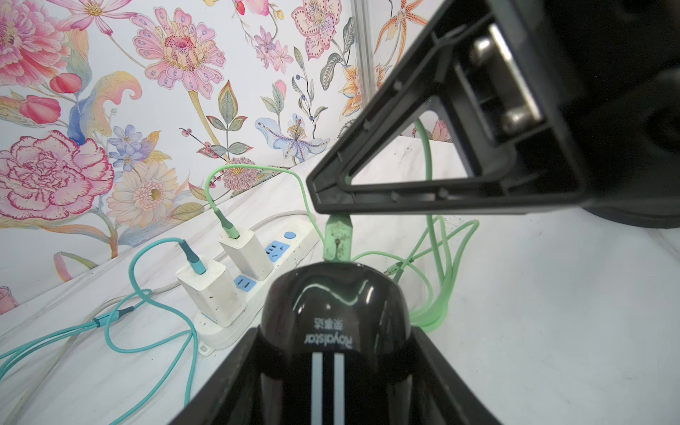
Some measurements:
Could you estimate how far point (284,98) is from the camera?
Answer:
630mm
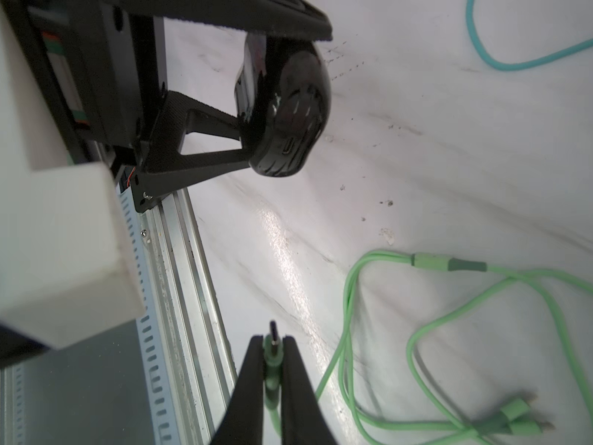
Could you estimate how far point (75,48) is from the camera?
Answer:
61mm
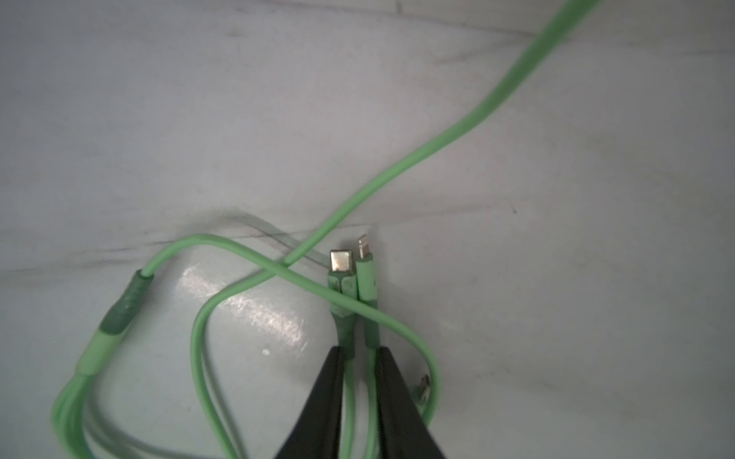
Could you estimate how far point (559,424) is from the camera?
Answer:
101mm
